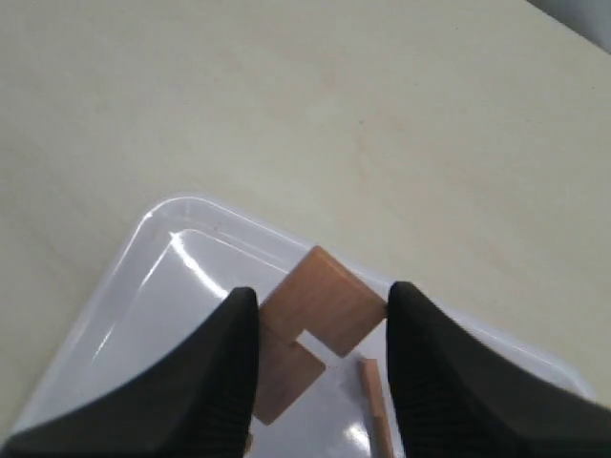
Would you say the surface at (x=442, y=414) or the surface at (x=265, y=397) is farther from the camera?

the surface at (x=265, y=397)

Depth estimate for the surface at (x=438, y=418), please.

approx. 7.8 cm

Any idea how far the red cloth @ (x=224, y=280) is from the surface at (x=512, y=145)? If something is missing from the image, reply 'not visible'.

not visible

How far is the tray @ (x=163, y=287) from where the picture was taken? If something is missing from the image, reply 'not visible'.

approx. 25.6 cm

